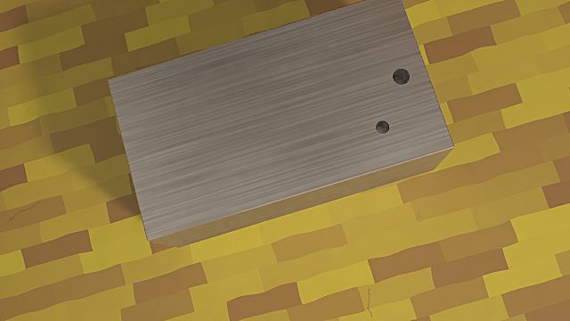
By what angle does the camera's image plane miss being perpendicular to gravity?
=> Approximately 12°.
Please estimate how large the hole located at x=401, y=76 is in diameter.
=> Approximately 0.008 metres.
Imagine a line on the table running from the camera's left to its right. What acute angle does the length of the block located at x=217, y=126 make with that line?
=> Approximately 17°.
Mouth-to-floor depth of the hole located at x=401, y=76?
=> Approximately 0.012 metres.
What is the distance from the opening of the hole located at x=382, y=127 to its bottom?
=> Approximately 0.010 metres.
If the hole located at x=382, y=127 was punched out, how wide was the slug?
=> Approximately 0.006 metres.
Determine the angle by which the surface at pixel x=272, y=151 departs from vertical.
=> Approximately 90°.
